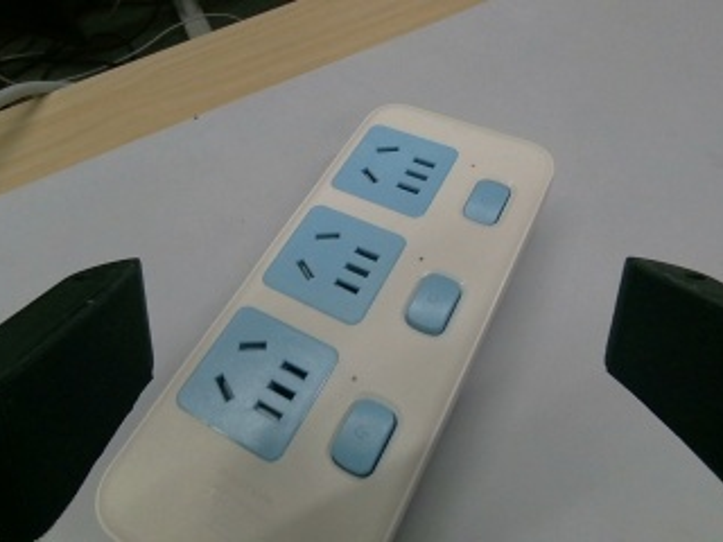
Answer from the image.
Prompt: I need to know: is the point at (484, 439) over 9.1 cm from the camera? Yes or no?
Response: yes

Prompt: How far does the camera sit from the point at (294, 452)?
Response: around 12.1 cm

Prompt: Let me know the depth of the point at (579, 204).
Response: around 19.1 cm

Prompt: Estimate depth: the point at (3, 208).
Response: around 21.4 cm

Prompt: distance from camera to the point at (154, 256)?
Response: around 19.3 cm

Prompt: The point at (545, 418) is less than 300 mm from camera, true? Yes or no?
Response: yes

